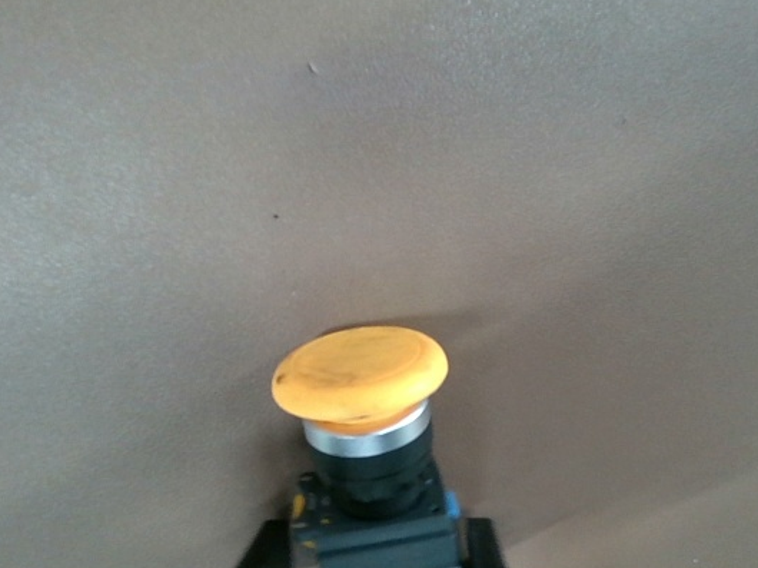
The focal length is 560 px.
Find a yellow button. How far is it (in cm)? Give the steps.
Position in the image: (356, 381)
Endpoints: (273, 379), (444, 379)
Size in pixels = 444 - 273 = 171 px
Physical size ≈ 3.6 cm
Depth = focal length * physical size / size in pixels = 560 * 3.6 / 171 = 11.8 cm
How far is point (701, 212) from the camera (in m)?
0.140
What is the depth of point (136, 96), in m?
0.117
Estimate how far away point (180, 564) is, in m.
0.152
